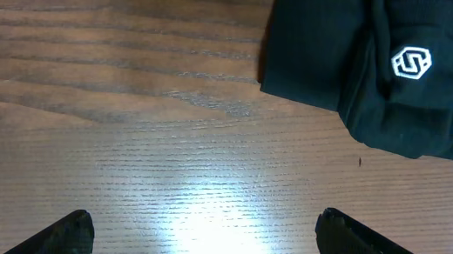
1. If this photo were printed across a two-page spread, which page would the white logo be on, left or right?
right
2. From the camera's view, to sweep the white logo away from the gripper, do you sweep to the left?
no
